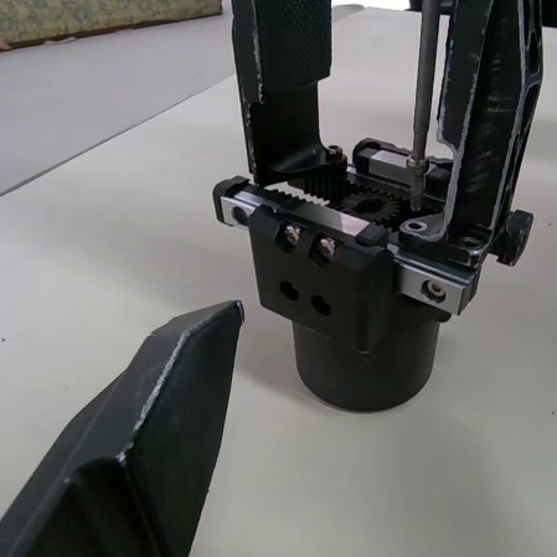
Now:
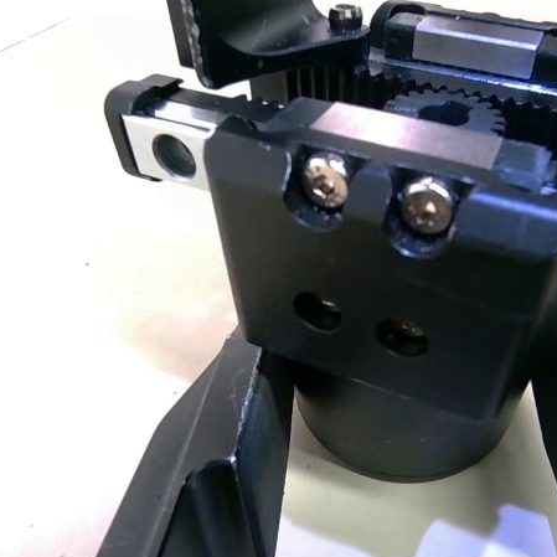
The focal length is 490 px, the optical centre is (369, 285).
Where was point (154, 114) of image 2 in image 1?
[234, 197]
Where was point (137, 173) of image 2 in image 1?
[223, 221]
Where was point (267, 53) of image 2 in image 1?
[288, 171]
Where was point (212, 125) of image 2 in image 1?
[258, 204]
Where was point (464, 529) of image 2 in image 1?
[380, 437]
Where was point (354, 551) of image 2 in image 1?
[314, 439]
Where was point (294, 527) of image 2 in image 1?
[283, 423]
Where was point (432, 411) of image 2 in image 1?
[354, 354]
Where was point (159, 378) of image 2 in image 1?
hidden
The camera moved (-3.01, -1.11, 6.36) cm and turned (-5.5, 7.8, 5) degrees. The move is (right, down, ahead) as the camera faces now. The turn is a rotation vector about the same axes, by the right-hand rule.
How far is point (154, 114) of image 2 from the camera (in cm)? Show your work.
In image 1: (234, 197)
Lens distortion: small
Without the rotation = (234, 197) rotated by (5.5, -7.8, -5) degrees = (145, 158)
Disparity in y = 158 − 114 = 44 px
Pixels from centre = 158 − 285 = -127 px
Depth = (focal length × move down − pixels from centre × move ahead) / disparity = (490 × (-1.11) − (-127) × 6.36) / 44 = (-543.9 − (-807.72)) / 44 = 263.82 / 44 = 6.0 cm
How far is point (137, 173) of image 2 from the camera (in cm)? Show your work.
In image 1: (223, 221)
Lens distortion: small
Without the rotation = (223, 221) rotated by (5.5, -7.8, -5) degrees = (136, 185)
Disparity in y = 185 − 173 = 12 px
Pixels from centre = 185 − 285 = -100 px
Depth = (focal length × move down − pixels from centre × move ahead) / disparity = (490 × (-1.11) − (-100) × 6.36) / 12 = (-543.9 − (-636)) / 12 = 92.1 / 12 = 7.7 cm
